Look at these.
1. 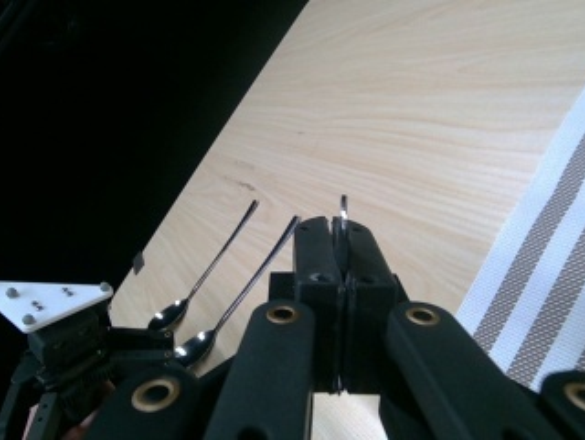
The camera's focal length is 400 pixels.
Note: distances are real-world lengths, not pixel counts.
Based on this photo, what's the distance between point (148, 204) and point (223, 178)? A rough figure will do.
Straight-line distance, point (148, 204) to point (223, 178): 0.69 meters.
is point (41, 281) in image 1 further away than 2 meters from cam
No.
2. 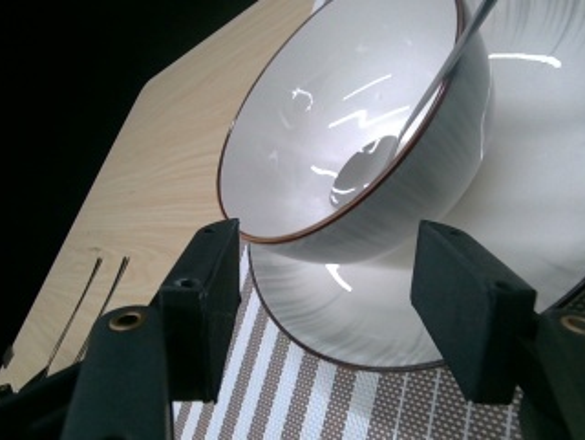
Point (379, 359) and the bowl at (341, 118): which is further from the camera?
From the camera's viewpoint, the farther of point (379, 359) and the bowl at (341, 118) is the bowl at (341, 118).
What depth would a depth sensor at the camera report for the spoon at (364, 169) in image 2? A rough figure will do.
The picture puts the spoon at (364, 169) in image 2 at a depth of 0.18 meters.
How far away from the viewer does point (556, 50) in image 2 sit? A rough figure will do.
Point (556, 50) in image 2 is at a depth of 0.16 meters.
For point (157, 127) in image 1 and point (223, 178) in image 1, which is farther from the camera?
Comparing how far point (157, 127) in image 1 and point (223, 178) in image 1 are from the camera, the farther is point (157, 127) in image 1.
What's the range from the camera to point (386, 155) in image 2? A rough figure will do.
Point (386, 155) in image 2 lies at roughly 0.18 meters from the camera.
